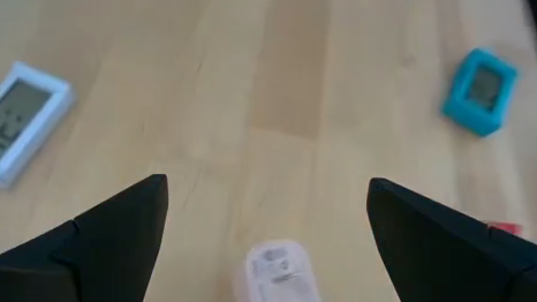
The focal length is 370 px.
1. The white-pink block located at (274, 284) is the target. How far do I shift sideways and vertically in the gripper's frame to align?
right: 0.7 cm / down: 5.4 cm
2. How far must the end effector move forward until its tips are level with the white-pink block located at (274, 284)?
2.1 cm
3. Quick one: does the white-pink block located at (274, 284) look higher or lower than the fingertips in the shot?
lower
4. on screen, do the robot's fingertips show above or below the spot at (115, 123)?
below
